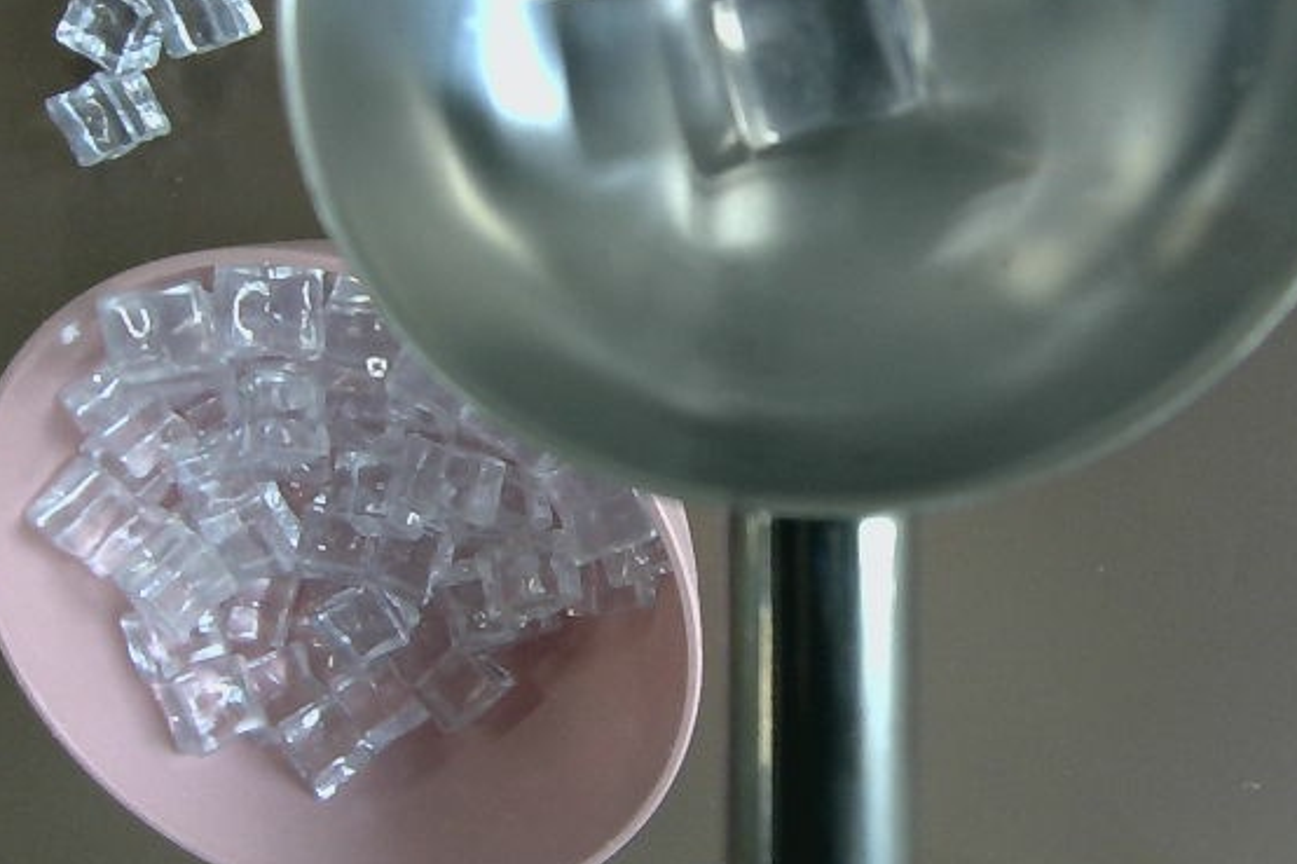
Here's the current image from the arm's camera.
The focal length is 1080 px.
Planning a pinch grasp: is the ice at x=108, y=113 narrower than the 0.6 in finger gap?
nope
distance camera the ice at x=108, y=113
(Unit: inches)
13.4 in
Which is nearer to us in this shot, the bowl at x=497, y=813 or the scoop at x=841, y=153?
the scoop
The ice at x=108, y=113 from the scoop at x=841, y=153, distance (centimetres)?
28.2 cm
